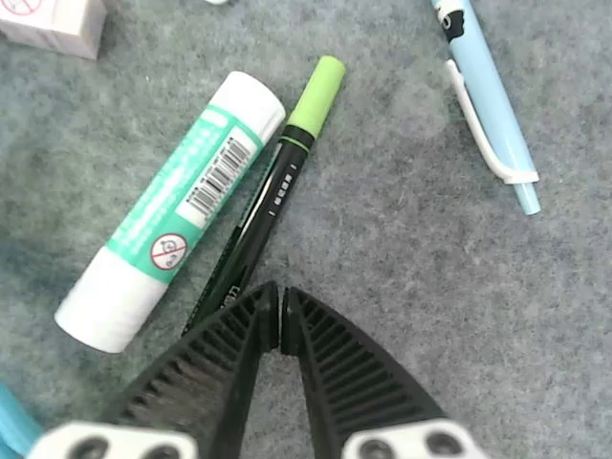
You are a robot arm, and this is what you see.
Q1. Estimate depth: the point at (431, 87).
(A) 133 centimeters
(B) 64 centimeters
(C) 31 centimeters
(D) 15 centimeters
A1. (D) 15 centimeters

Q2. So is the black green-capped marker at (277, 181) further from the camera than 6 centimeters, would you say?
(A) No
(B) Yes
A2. (B) Yes

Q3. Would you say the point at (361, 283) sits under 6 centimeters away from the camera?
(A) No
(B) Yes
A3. (A) No

